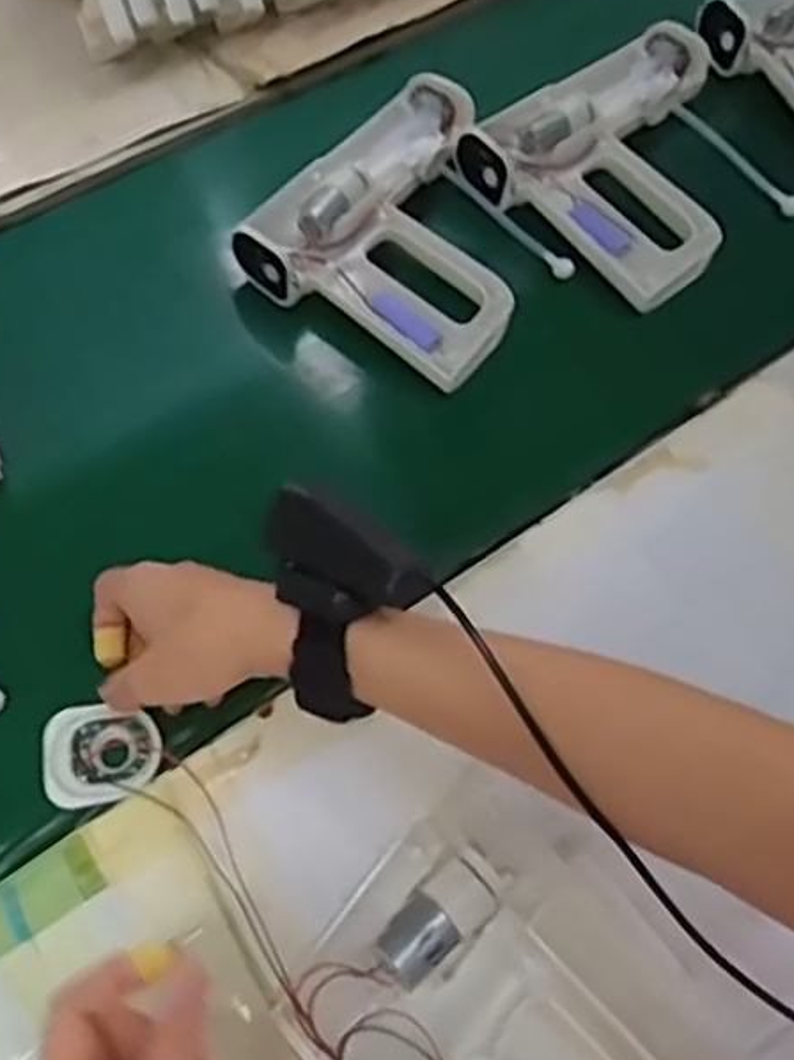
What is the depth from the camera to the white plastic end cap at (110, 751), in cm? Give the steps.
Opposite edges: (41, 757), (163, 757)
Actual span across the line of sight ≈ 6.2 cm
Apparent span = 163 − 41 = 122 px
Focal length ≈ 990 px
Depth = focal length × actual span / apparent span = 990 × 6.2 / 122 = 50.3 cm
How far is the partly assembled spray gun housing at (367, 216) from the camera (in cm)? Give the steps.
Opposite edges: (248, 283), (470, 95)
Actual span across the line of sight ≈ 20.3 cm
Apparent span = √((470 − 248)² + (283 − 95)²) = 291 px
Depth = focal length × actual span / apparent span = 990 × 20.3 / 291 = 69.1 cm
